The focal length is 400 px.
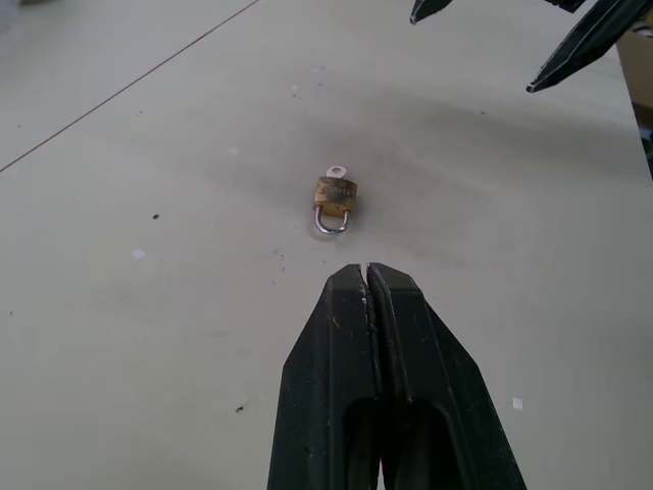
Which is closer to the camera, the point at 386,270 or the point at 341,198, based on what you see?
the point at 386,270

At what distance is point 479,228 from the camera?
241 millimetres

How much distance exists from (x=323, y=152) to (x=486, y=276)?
5.00 inches

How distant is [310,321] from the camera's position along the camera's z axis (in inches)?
2.98

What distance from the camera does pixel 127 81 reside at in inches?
11.28

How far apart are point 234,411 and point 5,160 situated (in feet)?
0.64

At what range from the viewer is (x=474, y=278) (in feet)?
0.71

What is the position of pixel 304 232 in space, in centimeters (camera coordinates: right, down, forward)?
(-1.2, -0.8, 22.2)

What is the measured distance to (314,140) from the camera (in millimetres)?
273

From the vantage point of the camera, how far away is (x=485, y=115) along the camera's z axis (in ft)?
1.05

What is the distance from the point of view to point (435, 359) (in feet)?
0.21

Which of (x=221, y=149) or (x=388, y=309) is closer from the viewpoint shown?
(x=388, y=309)

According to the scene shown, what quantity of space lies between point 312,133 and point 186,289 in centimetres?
14.3

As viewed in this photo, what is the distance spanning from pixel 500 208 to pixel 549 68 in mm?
99

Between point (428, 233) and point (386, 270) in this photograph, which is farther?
point (428, 233)

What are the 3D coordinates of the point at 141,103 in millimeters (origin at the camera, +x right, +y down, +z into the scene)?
(-127, -98, 273)

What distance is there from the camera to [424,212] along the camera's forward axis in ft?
0.80

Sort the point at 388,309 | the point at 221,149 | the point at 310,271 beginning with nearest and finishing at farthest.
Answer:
1. the point at 388,309
2. the point at 310,271
3. the point at 221,149

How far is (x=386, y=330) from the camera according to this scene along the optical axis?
0.07 metres

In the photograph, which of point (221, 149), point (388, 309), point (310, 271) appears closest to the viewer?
point (388, 309)

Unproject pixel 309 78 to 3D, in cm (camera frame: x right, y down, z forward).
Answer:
(-1.4, -13.6, 32.3)

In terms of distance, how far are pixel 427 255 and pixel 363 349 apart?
0.17 metres

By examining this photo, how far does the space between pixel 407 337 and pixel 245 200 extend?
179mm
